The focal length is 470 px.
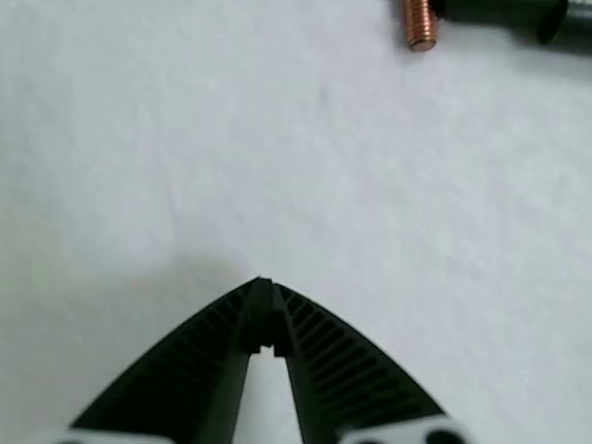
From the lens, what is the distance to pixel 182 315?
158 mm

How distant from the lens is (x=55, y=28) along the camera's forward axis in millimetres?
171

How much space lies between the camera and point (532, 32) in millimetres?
172

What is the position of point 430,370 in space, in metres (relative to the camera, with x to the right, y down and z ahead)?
(0.045, 0.049, 0.155)

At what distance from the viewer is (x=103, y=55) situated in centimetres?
17.0

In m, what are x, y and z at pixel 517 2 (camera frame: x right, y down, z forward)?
(0.075, -0.075, 0.161)

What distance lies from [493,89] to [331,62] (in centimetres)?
5.9

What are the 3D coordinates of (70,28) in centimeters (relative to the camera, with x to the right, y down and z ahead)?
(-8.2, -7.0, 17.1)

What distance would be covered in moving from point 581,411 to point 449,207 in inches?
3.08

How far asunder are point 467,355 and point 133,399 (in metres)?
0.112

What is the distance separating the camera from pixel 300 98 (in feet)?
0.555

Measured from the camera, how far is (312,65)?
17.1 cm

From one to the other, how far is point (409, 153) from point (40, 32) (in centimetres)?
14.1

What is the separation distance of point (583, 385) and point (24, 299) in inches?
7.33

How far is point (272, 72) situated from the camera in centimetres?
17.0

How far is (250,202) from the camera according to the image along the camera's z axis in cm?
16.4

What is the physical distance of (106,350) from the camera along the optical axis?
0.153 m

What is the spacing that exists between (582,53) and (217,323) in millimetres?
161
